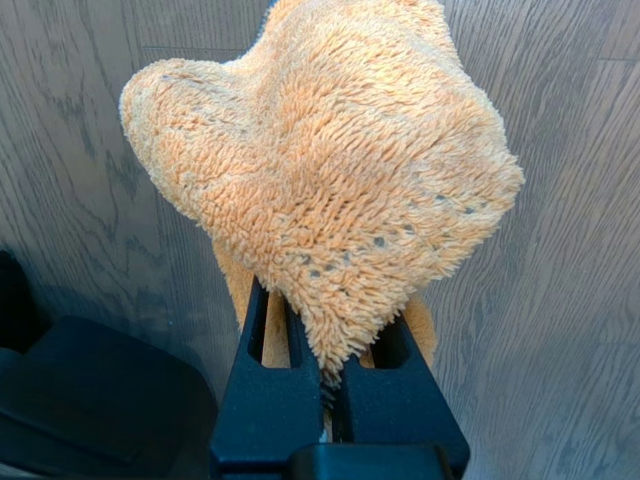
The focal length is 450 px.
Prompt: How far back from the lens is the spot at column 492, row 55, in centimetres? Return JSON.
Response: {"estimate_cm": 29.9}

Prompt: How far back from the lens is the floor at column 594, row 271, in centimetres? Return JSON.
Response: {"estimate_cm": 36.8}

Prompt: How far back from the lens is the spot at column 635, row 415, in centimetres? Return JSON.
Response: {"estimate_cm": 43.7}

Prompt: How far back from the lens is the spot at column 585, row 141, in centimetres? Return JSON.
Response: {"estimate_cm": 32.2}

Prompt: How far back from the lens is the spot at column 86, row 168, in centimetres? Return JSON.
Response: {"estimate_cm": 37.9}

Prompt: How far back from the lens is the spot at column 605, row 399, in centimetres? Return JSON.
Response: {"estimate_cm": 42.9}

